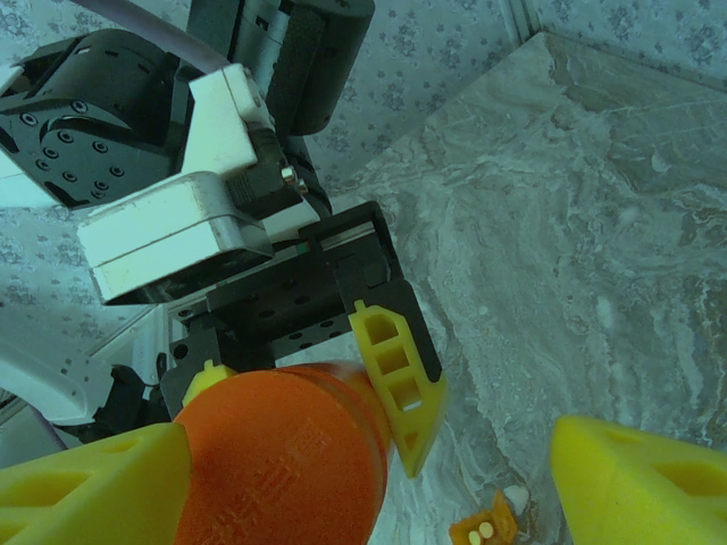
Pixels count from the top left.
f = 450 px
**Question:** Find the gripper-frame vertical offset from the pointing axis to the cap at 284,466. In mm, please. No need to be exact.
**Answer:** It's 4 millimeters down.

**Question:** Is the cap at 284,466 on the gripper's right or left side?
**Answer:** Left, as far as I can tell.

